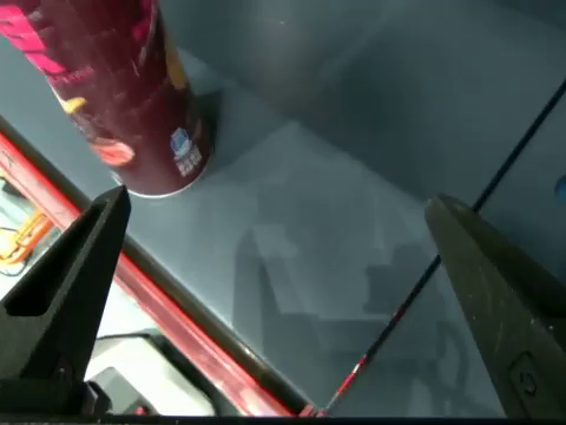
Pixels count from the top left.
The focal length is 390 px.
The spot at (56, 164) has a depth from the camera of 24.6 cm.
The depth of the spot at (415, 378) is 19.3 cm.
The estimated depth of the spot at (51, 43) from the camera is 11.9 cm.
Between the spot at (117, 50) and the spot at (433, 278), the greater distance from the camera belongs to the spot at (433, 278).
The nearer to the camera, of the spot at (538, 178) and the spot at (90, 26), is the spot at (90, 26).
